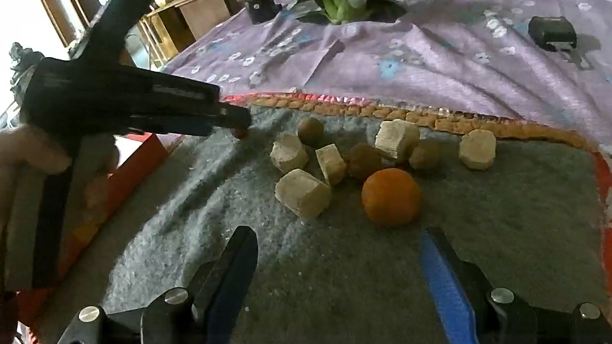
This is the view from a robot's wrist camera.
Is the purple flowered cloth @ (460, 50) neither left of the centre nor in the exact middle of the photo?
yes
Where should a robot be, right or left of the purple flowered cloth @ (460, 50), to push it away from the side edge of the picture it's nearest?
right
